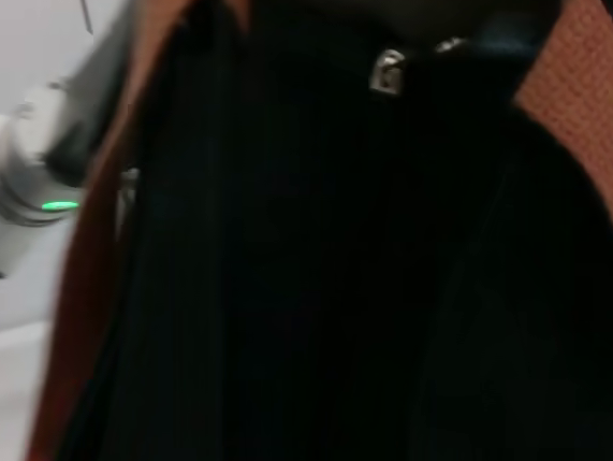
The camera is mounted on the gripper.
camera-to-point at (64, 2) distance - 76.0 centimetres
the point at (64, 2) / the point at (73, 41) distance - 4.4 centimetres
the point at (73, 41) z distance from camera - 76.7 centimetres
